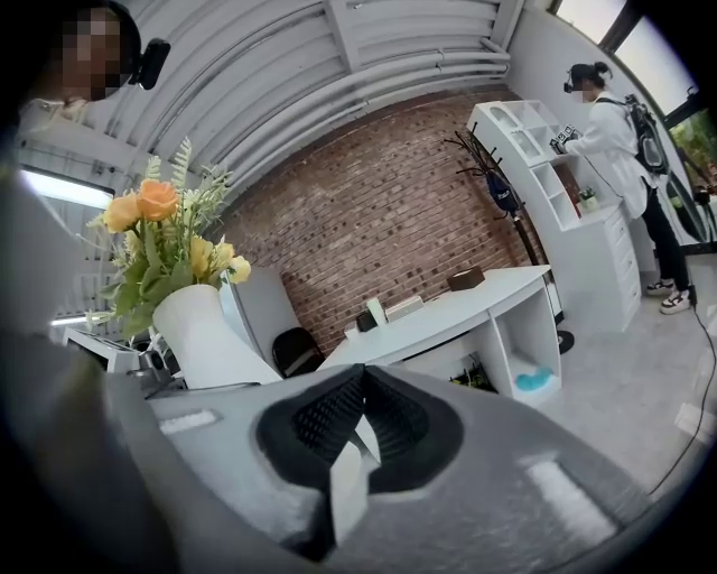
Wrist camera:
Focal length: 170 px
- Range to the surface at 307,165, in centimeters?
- 141.7 centimeters
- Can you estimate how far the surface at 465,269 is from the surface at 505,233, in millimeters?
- 494 millimeters
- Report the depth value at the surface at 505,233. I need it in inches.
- 43.7 inches
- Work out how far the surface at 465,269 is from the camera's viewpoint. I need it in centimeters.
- 119.0 centimeters
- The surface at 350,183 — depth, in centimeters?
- 134.3 centimeters
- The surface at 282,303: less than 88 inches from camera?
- yep
